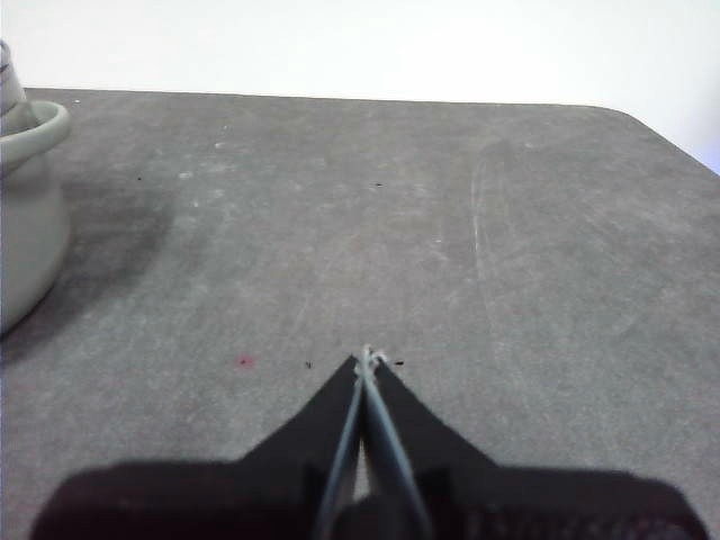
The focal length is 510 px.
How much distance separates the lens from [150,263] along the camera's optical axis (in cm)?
36.4

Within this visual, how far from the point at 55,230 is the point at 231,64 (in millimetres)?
465

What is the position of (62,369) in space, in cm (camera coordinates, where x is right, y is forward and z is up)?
(-16.7, 27.7, -5.5)

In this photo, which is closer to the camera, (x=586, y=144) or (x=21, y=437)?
(x=21, y=437)

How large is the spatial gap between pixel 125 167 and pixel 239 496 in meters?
0.511

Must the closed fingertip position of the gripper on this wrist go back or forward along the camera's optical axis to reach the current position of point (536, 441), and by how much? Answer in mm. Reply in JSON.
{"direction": "forward", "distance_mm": 121}

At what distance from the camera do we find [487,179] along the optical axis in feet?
1.700

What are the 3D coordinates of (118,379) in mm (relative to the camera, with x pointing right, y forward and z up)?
(-134, 273, -60)

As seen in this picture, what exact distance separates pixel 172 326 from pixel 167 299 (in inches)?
1.15

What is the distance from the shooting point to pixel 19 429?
0.243 meters

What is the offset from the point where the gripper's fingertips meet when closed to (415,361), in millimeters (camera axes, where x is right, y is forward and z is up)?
(27, 163, -29)

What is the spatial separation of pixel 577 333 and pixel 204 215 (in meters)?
0.303

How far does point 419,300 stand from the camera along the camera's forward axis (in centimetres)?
34.6

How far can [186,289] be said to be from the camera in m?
0.341

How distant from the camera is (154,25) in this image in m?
0.660

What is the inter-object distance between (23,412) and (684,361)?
36.7 cm

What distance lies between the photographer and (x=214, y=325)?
1.027ft

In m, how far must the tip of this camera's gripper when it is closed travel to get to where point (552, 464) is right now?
0.157

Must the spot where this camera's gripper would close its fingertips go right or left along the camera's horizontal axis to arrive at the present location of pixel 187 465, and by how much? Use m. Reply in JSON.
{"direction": "left", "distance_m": 0.020}

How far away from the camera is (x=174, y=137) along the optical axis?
568 millimetres

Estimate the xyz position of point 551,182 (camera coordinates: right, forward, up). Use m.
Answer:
(0.187, 0.520, 0.087)

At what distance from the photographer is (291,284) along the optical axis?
352 mm

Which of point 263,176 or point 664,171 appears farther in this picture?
point 664,171

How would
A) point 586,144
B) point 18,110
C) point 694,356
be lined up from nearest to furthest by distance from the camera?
point 18,110 < point 694,356 < point 586,144

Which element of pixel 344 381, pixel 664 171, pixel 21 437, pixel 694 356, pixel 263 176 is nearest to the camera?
pixel 344 381

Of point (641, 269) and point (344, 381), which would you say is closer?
point (344, 381)

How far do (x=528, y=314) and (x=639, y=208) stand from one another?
0.222 m
